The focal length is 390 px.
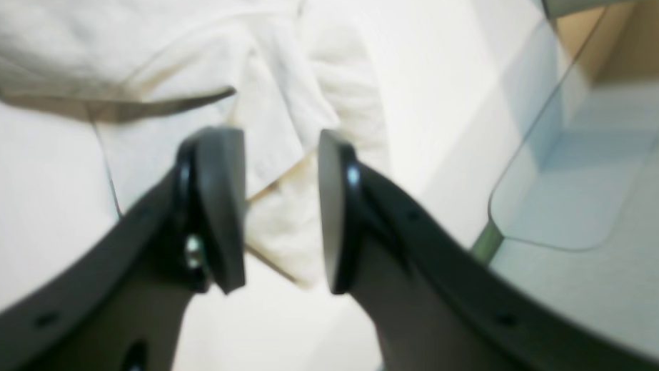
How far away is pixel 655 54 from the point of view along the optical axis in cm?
59.8

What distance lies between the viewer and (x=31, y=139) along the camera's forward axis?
204 mm

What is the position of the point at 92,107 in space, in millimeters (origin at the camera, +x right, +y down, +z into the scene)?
(-145, -48, 223)

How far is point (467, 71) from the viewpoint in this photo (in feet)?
1.479

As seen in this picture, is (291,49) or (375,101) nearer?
(291,49)

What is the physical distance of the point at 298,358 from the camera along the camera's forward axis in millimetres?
350

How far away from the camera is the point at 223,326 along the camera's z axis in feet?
0.980

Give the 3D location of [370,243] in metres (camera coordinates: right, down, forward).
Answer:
(0.009, 0.013, 0.089)

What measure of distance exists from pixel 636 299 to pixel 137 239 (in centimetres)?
45.6

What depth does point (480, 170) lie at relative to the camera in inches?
19.26

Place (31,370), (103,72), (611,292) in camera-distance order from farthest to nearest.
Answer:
(611,292)
(103,72)
(31,370)

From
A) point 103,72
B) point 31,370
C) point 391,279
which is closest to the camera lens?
point 31,370

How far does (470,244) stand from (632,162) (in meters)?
0.206

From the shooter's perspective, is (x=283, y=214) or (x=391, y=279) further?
(x=283, y=214)

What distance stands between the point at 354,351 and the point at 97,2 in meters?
0.360

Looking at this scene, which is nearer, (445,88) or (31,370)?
(31,370)

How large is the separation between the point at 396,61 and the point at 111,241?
1.152 feet

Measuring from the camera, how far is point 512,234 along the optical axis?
51.7 centimetres

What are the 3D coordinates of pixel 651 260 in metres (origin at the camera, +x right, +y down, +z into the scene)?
(0.302, 0.071, 0.409)

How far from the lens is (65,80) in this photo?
192mm

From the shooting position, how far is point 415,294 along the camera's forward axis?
7.2 cm

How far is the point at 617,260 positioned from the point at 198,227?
0.464 metres

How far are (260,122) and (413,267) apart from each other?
19.6 centimetres
